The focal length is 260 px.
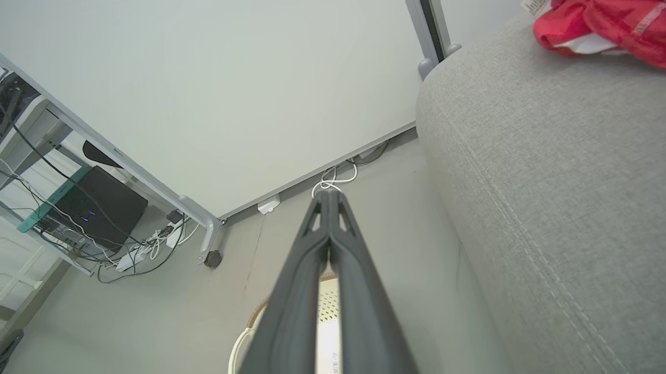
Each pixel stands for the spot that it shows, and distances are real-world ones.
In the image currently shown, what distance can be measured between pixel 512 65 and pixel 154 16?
74.0 centimetres

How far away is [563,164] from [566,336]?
11.8cm

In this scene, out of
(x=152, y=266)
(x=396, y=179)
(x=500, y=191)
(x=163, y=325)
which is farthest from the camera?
(x=152, y=266)

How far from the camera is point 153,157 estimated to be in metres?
0.845

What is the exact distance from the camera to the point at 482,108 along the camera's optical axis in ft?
0.900

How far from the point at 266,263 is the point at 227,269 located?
0.189m

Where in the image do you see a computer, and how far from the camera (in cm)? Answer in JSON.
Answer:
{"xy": [98, 205], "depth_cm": 162.8}

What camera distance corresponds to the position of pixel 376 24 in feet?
1.994

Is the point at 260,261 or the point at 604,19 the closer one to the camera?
the point at 604,19

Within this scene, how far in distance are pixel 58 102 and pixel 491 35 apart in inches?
43.02

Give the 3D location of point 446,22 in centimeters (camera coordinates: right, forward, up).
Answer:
(28.2, 60.7, 39.7)

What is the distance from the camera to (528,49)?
0.279 m

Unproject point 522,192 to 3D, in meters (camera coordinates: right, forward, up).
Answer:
(0.153, 0.200, -0.006)

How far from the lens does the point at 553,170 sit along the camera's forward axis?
0.187m

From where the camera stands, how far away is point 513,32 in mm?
321

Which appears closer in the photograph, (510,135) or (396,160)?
(510,135)

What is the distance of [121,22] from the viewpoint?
583mm

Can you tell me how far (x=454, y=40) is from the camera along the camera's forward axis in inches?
24.95
